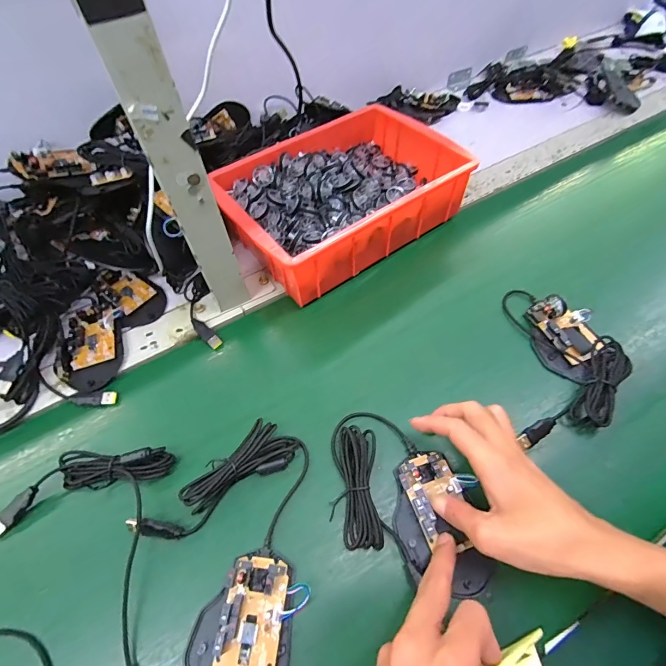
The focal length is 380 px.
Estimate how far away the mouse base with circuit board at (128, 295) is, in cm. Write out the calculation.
Edge pixels: (98, 292), (164, 292)
Physical size ~ 8.2 cm
Size in pixels = 164 - 98 = 66 px
Distance = focal length * physical size / size in pixels = 380 * 8.2 / 66 = 47.2 cm
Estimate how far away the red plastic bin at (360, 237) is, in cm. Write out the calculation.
Edge pixels: (251, 251), (445, 135)
Physical size ~ 30.1 cm
Size in pixels = sqrt((445 - 251)**2 + (251 - 135)**2) = 226 px
Distance = focal length * physical size / size in pixels = 380 * 30.1 / 226 = 50.6 cm
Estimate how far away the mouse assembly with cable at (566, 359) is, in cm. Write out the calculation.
Edge pixels: (526, 291), (526, 447)
Physical size ~ 16.1 cm
Size in pixels = 447 - 291 = 156 px
Distance = focal length * physical size / size in pixels = 380 * 16.1 / 156 = 39.2 cm
